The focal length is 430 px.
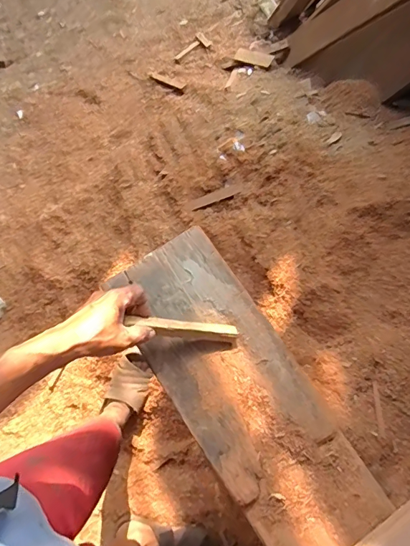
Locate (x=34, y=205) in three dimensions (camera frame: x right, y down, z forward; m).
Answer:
(-0.605, -0.242, 1.522)

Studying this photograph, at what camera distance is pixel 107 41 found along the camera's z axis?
171.6cm

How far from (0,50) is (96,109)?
20.62 inches

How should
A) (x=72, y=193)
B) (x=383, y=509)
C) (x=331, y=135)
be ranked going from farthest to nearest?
(x=72, y=193) → (x=331, y=135) → (x=383, y=509)

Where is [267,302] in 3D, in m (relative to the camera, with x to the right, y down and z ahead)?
(0.149, 0.070, 1.019)

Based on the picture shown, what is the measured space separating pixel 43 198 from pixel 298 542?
131.7 centimetres

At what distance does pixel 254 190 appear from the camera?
110.6 centimetres

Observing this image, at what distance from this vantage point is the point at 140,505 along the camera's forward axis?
1.247m

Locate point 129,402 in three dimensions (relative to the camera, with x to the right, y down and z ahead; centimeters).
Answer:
(-21.0, 36.0, 122.0)

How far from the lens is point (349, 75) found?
3.719 feet

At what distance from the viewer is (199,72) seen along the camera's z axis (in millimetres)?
1518

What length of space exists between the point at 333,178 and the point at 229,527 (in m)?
0.960

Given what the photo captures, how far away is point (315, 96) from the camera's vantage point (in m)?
1.178

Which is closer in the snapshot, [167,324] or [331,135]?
[167,324]

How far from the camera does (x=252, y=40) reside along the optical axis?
1580 millimetres

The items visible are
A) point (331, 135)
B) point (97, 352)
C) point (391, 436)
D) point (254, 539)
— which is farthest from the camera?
point (254, 539)

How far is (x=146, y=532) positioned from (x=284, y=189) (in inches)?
38.02

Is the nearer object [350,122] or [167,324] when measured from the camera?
[167,324]

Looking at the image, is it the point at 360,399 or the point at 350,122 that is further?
the point at 350,122

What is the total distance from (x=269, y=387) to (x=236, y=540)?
76.2 centimetres

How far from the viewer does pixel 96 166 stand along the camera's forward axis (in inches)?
58.27

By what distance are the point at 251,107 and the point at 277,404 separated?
2.965ft

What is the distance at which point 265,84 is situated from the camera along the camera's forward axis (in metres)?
1.321
